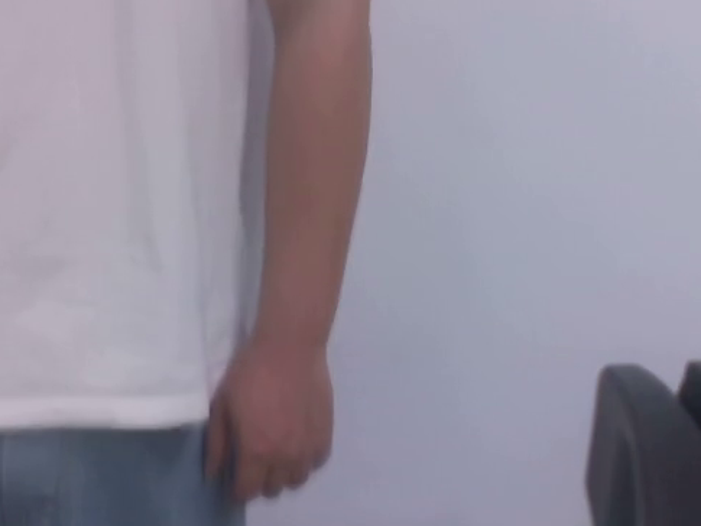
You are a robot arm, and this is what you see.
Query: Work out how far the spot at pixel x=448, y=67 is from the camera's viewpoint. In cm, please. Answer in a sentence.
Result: Looking through the camera, the spot at pixel x=448, y=67 is about 82.7 cm away.
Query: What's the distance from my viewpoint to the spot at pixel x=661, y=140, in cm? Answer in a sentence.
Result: From the lens, the spot at pixel x=661, y=140 is about 84.3 cm away.
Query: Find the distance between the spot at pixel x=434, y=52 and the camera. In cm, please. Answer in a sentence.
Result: In this image, the depth of the spot at pixel x=434, y=52 is roughly 82.3 cm.
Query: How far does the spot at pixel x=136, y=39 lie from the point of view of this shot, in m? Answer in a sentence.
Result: In camera coordinates, the spot at pixel x=136, y=39 has a depth of 0.568 m.
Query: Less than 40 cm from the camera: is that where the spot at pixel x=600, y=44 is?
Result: no
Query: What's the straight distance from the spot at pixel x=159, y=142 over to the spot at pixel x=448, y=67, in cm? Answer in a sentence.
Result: Going straight from the spot at pixel x=159, y=142 to the spot at pixel x=448, y=67 covers 34.0 cm.
